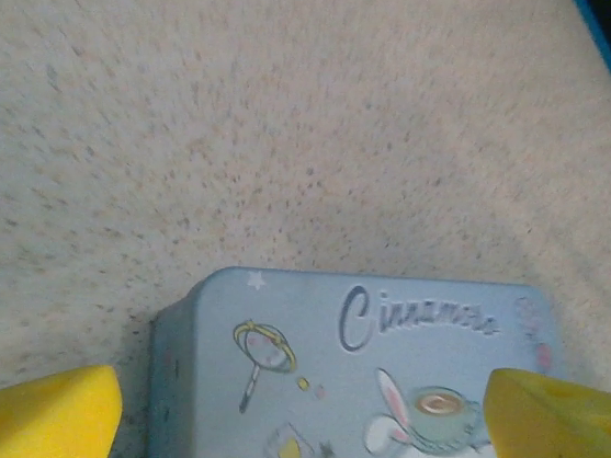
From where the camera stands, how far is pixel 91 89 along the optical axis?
20.1 cm

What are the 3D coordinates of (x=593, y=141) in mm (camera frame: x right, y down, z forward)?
(307, -93, 459)

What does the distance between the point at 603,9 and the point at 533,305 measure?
0.588 metres

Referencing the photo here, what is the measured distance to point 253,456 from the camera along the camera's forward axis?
11.8 cm

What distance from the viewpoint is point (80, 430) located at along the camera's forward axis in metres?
0.078

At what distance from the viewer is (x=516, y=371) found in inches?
3.39

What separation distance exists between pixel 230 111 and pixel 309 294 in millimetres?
137

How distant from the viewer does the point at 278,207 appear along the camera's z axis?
0.234 metres

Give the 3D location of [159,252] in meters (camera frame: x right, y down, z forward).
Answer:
(-0.067, 0.011, 0.195)

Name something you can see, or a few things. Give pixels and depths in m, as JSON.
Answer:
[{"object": "box", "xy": [350, 399], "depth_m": 0.138}]

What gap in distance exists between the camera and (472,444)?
6.24 inches

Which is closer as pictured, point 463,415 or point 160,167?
point 463,415

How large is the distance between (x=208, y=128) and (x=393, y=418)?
16.5 cm

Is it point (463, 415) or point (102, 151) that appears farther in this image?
point (102, 151)

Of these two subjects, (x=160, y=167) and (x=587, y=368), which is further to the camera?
(x=587, y=368)

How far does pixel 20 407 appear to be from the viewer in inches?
2.75

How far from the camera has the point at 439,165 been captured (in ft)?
1.035
